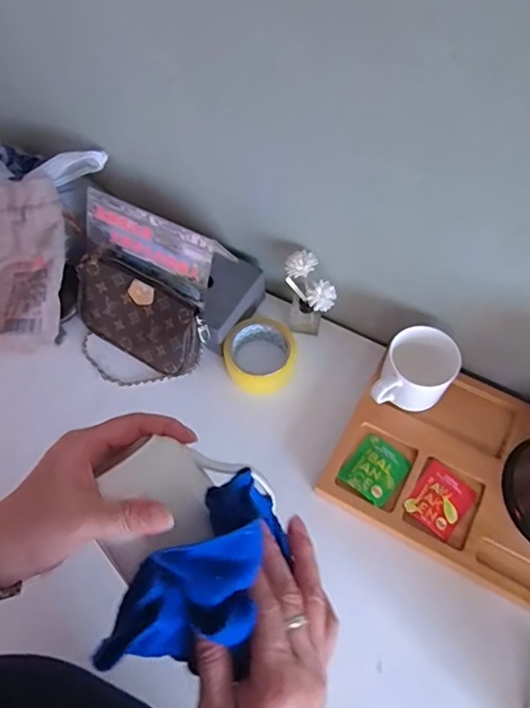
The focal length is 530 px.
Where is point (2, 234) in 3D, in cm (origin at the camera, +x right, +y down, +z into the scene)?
(-34.9, -15.9, 70.7)

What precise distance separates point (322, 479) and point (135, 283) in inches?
13.45

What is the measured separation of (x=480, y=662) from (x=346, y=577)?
0.517ft

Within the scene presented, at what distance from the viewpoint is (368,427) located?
0.678m

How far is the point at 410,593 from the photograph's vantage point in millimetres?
595

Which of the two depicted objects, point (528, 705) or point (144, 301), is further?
point (144, 301)

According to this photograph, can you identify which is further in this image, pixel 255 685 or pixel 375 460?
pixel 375 460

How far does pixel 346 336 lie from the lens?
0.764 meters

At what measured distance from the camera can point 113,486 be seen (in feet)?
1.082

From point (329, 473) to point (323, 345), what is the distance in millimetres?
195

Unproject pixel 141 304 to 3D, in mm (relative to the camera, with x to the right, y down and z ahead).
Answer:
(-161, -65, 693)

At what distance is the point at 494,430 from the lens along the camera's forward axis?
0.683 meters

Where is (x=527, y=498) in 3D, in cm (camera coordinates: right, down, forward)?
(30.8, 17.0, 62.5)

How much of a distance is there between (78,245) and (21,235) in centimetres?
7.5

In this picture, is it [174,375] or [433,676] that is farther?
[174,375]

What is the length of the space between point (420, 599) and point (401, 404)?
0.222 metres

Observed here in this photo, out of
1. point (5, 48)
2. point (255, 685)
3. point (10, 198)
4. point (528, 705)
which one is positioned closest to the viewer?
point (255, 685)

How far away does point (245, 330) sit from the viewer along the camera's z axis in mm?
727

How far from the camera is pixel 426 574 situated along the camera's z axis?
0.599 m

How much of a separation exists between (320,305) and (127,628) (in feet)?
1.480

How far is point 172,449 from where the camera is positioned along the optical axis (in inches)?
13.63

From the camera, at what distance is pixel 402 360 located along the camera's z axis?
0.639m

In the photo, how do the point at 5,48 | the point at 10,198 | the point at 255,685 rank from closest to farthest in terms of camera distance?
the point at 255,685
the point at 10,198
the point at 5,48
